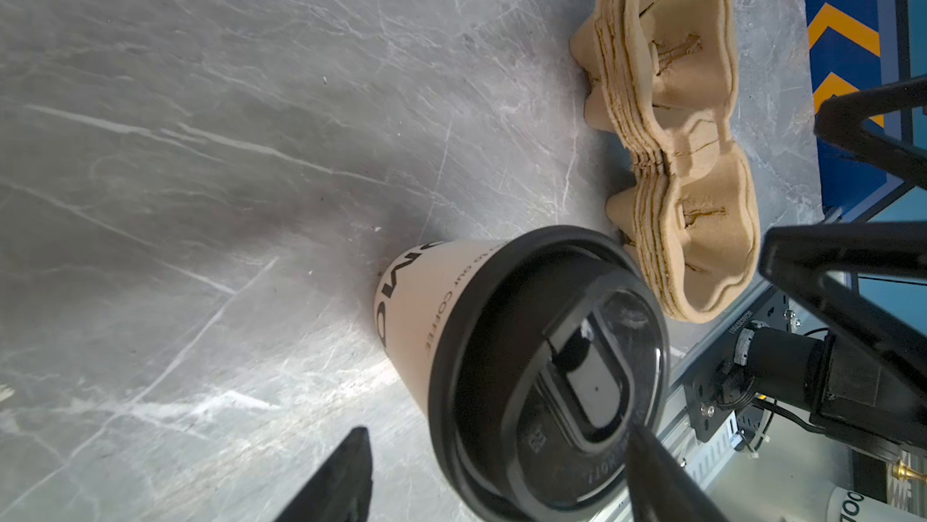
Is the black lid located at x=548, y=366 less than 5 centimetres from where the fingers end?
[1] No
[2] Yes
2
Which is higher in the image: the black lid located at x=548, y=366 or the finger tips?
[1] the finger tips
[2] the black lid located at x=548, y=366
2
